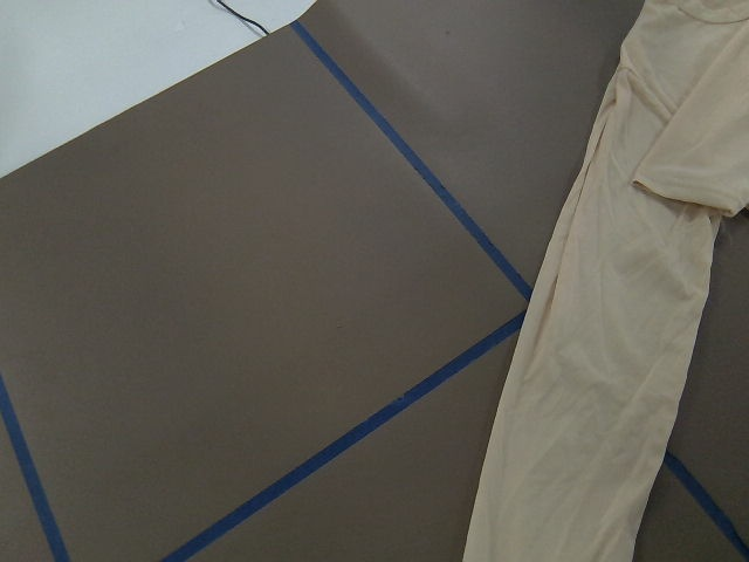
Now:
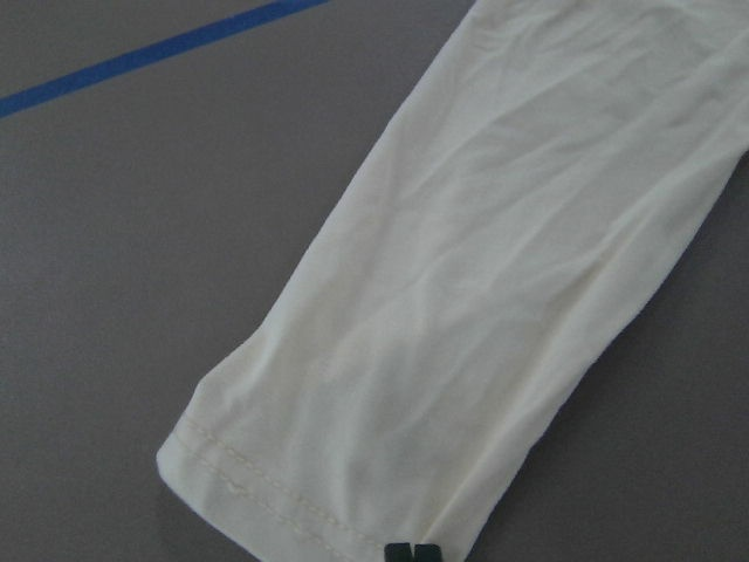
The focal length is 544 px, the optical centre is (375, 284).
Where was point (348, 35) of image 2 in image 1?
[437, 421]
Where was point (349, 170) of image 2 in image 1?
[462, 510]
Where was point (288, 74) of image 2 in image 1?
[412, 453]
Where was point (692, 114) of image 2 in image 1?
[626, 443]
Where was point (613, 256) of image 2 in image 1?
[607, 538]
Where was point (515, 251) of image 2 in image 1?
[559, 545]
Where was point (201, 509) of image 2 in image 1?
out of view
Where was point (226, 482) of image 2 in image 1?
out of view
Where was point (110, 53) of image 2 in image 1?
[307, 456]
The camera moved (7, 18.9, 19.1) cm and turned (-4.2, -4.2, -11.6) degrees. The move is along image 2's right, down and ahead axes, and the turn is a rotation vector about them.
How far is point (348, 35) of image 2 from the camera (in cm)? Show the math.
Same point in image 1: (437, 421)
Lens distortion: small
Corrected for the turn = (437, 421) rotated by (4.2, 4.2, 11.6) degrees = (451, 394)
Disparity in y = 394 - 35 = 359 px
Pixels from centre = 394 - 284 = 110 px
Depth = (focal length · move down - pixels from centre · move ahead) / disparity = (544 · 18.9 - 110 · 19.1) / 359 = (10281.6 - 2101) / 359 = 8180.6 / 359 = 22.8 cm
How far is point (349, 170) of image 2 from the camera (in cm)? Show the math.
Same point in image 1: (462, 510)
Lens distortion: small
Corrected for the turn = (462, 510) rotated by (4.2, 4.2, 11.6) degrees = (457, 483)
Disparity in y = 483 - 170 = 313 px
Pixels from centre = 483 - 284 = 199 px
Depth = (focal length · move down - pixels from centre · move ahead) / disparity = (544 · 18.9 - 199 · 19.1) / 313 = (10281.6 - 3800.9) / 313 = 6480.7 / 313 = 20.7 cm
